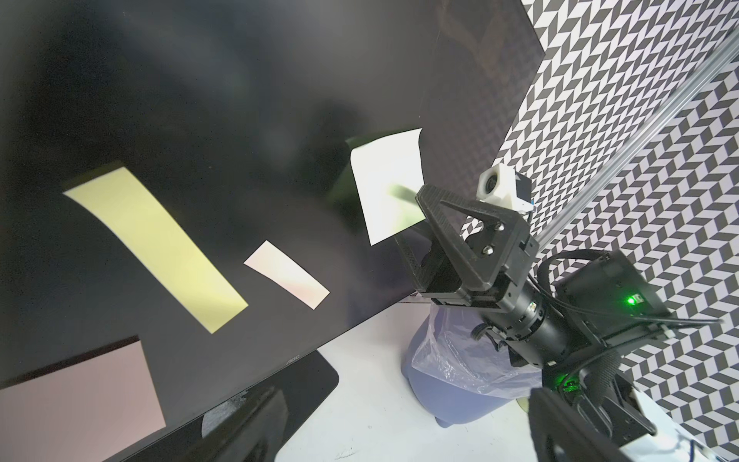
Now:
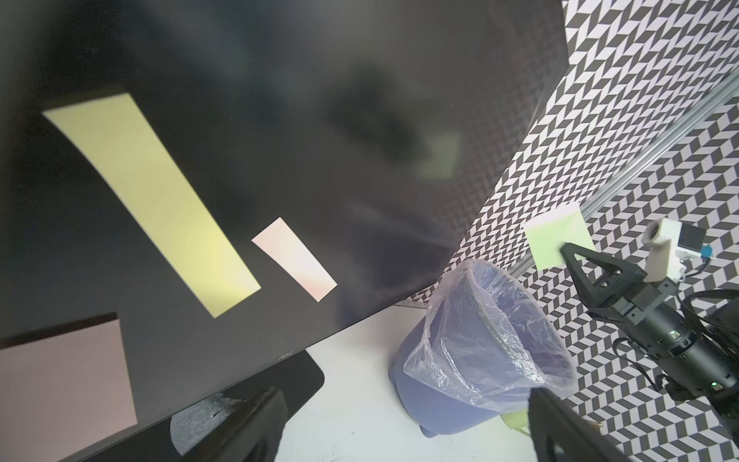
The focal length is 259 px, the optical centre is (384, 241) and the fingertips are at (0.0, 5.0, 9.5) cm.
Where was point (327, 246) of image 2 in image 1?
[321, 256]
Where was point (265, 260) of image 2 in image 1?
[259, 278]
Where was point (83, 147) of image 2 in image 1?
[96, 212]
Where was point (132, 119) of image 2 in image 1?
[130, 185]
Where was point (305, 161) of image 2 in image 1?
[284, 190]
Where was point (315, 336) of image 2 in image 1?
[320, 337]
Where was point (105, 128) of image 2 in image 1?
[110, 195]
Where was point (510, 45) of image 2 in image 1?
[471, 49]
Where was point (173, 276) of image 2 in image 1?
[175, 302]
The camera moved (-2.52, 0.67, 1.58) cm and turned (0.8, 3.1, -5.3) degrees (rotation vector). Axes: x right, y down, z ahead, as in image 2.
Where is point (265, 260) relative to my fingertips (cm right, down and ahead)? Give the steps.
Match in image 1: (259, 278)
Lens distortion: small
With the camera's turn undone = (259, 278) rotated by (-0.8, -3.1, 5.3) degrees = (238, 270)
Parallax in x = 238 − 265 = -27 px
Pixels from centre = 238 − 384 = -146 px
Depth = (focal length × move right − pixels from centre × move ahead) ÷ parallax = (259 × (-2.52) − (-146) × 1.58) ÷ (-27) = (-652.68 − (-230.68)) ÷ (-27) = -422 ÷ (-27) = 15.6 cm
Right of the camera = (x − centre x) × depth ÷ focal length = (265 − 384) × 15.6 ÷ 259 = -7.2 cm
Down from the camera = (y − centre y) × depth ÷ focal length = (260 − 241) × 15.6 ÷ 259 = 1.1 cm
Offset = (right, down, depth) − fingertips = (-7.2, 1.1, 15.6) − (0.0, 5.0, 9.5) = (-7.2, -3.9, 6.1) cm
Would closing now pinch that exact spot? no
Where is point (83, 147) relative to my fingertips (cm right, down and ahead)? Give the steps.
Match in image 1: (96, 212)
Lens distortion: small, but non-square pixels can throw off triangulation
Depth ≈ 7.9 cm
Right of the camera ≈ -9.2 cm
Down from the camera ≈ -2.7 cm
Offset = (right, down, depth) − fingertips = (-9.2, -2.7, 7.9) − (0.0, 5.0, 9.5) = (-9.2, -7.7, -1.6) cm
Would closing now pinch that exact spot? no
